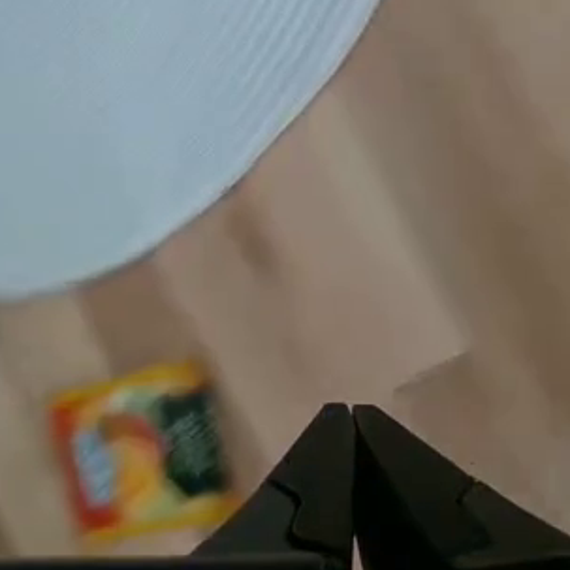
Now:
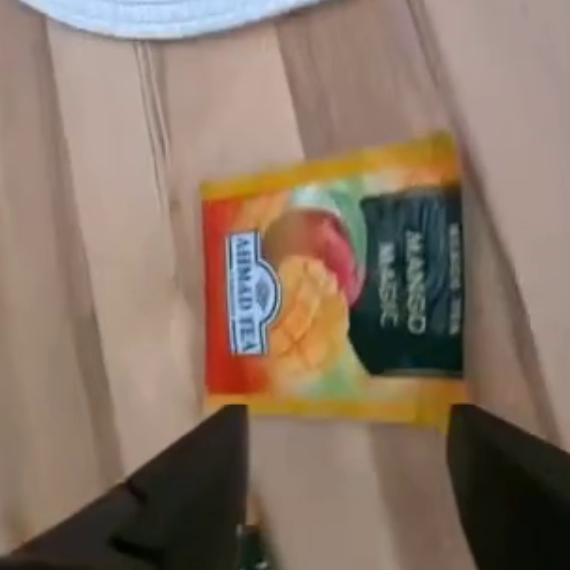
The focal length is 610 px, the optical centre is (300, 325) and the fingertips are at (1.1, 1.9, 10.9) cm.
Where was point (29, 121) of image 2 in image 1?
out of view
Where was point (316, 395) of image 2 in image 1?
[155, 519]
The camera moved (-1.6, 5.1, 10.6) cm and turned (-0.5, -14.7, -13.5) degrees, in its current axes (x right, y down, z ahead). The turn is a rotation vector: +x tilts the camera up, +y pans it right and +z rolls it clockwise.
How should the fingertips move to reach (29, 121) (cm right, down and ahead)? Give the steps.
In image 1: out of view, so can't triangulate
Estimated depth ≈ 22.0 cm
Right of the camera = (x - centre x) * depth / focal length = (29 - 300) * 22.0 / 610 = -9.8 cm
Down from the camera = (y - centre y) * depth / focal length = (121 - 325) * 22.0 / 610 = -7.4 cm
Offset = (right, down, depth) - fingertips = (-9.8, -7.4, 22.0) - (1.1, 1.9, 10.9) = (-10.9, -9.3, 11.1) cm
Would closing now pinch that exact spot? no
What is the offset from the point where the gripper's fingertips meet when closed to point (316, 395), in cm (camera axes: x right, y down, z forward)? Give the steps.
In image 1: (155, 519)
Lens distortion: small
With the camera's turn undone = (155, 519) rotated by (0.5, 14.7, 13.5) degrees = (274, 487)
Shift in y = 487 - 395 = 92 px
Pixels from centre = 487 - 325 = 162 px
Depth = (focal length * move down - pixels from centre * move ahead) / shift = (610 * 5.1 - 162 * 10.6) / 92 = (3111 - 1717.2) / 92 = 1393.8 / 92 = 15.2 cm
Right of the camera = (x - centre x) * depth / focal length = (316 - 300) * 15.2 / 610 = 0.4 cm
Down from the camera = (y - centre y) * depth / focal length = (395 - 325) * 15.2 / 610 = 1.7 cm
Offset = (right, down, depth) - fingertips = (0.4, 1.7, 15.2) - (1.1, 1.9, 10.9) = (-0.7, -0.2, 4.3) cm
Would closing now pinch that exact spot? no
